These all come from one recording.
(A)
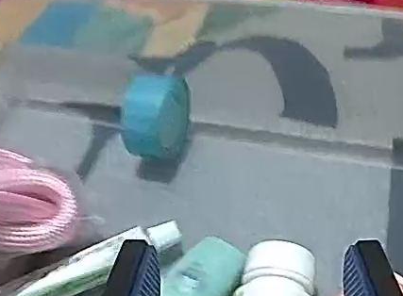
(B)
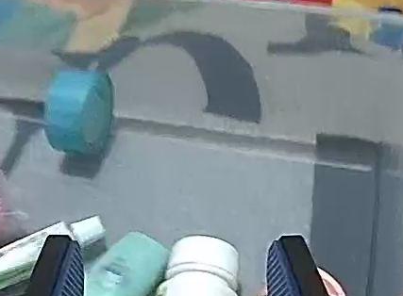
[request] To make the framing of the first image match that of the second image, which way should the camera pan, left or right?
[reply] Right.
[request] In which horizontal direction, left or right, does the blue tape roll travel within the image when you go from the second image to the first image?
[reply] Right.
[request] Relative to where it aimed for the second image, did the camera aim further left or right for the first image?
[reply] Left.
